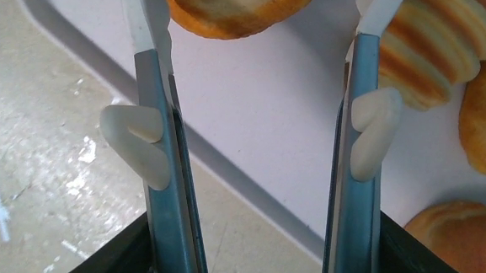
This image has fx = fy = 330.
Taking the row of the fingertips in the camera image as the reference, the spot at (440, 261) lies below it.
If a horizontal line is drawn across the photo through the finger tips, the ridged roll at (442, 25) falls above it.
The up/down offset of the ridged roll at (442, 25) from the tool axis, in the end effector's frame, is 1.3 inches up.
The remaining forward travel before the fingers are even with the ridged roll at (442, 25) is 3.8 inches.
